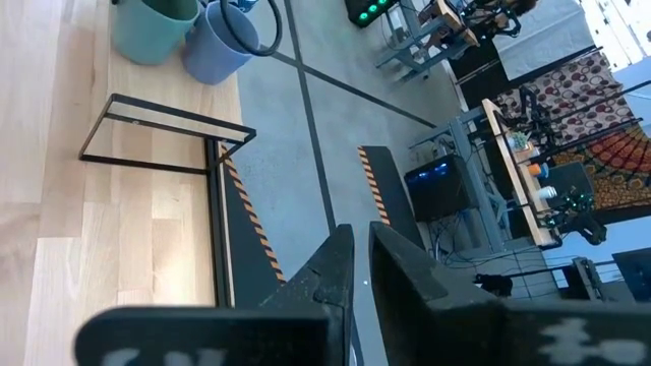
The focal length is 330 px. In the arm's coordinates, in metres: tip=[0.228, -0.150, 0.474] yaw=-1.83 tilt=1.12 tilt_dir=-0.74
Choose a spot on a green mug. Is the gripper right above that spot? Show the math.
Green mug: at (153, 21)
Spot straight below the gripper: (60, 344)
Error right in the picture ≈ -0.067 m, after correcting for the viewing angle (in raw pixels, the point is right of the landing spot)
Error up in the picture ≈ 0.336 m
Picture right, in the arm's axes = (cos(yaw), sin(yaw)) = (cos(-1.83), sin(-1.83)) = (-0.256, -0.967)
Picture up, in the arm's axes = (-sin(yaw), cos(yaw)) = (0.967, -0.256)
Move = error right × picture right + error up × picture up = -0.067 × (-0.256, -0.967) + 0.336 × (0.967, -0.256) = (0.342, -0.021) m
Goal = tip + move = (0.228, -0.150) + (0.342, -0.021) = (0.570, -0.171) m
Distance to move = √(0.342² + (-0.021)²) = 0.343 m
Lined up (within 0.02 m)? 0.343 ≥ 0.02, so no
